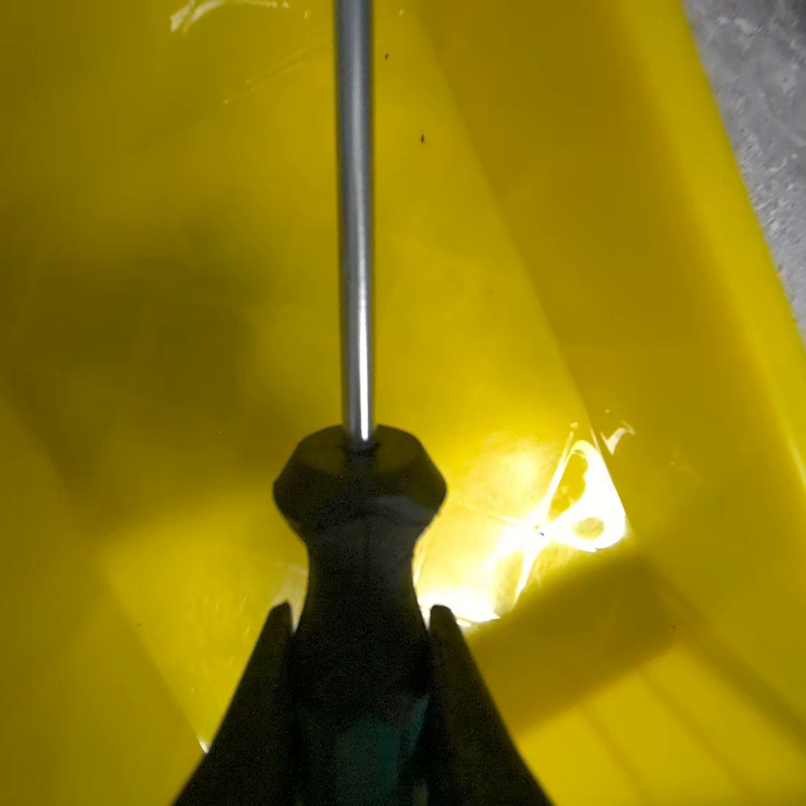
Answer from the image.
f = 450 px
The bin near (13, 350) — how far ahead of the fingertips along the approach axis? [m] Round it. Around 0.06m to go.
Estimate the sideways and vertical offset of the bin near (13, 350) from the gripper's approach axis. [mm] Move 105mm to the left and 36mm up.
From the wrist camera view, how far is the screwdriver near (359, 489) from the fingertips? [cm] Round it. My estimate: 4cm.
